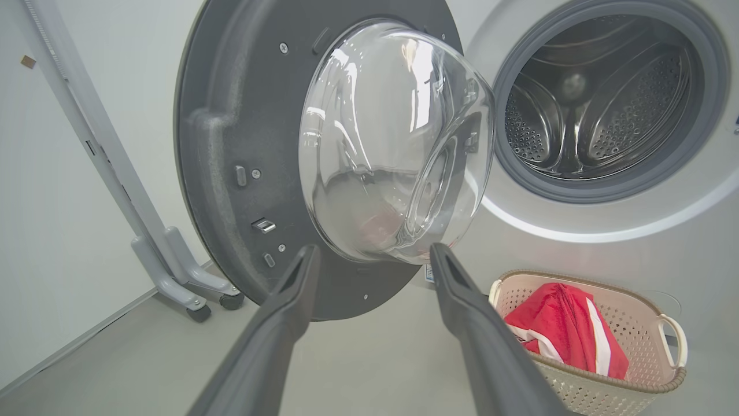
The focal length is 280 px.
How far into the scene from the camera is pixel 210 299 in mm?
642

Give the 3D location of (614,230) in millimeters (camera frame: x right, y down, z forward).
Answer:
(466, 42, 516)

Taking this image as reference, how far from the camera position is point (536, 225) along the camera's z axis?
58.1 cm

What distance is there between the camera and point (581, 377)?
1.398 feet

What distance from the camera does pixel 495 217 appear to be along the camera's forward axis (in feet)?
2.035

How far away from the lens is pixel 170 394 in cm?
46.7

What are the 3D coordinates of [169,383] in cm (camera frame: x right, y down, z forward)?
(-36.3, 31.9, 48.2)

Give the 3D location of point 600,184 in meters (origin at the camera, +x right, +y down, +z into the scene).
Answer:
(0.427, -0.043, 0.507)

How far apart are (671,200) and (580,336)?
283 millimetres

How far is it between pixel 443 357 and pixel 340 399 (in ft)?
0.714

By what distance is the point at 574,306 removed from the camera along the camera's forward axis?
0.510m

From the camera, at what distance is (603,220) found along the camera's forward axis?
0.524 m

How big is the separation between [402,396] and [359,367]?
9.4 centimetres

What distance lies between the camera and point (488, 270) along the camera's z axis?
2.199ft

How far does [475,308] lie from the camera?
0.074m

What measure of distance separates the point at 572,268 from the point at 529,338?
0.195m

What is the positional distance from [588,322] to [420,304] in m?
0.325

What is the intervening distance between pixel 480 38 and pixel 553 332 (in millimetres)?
539
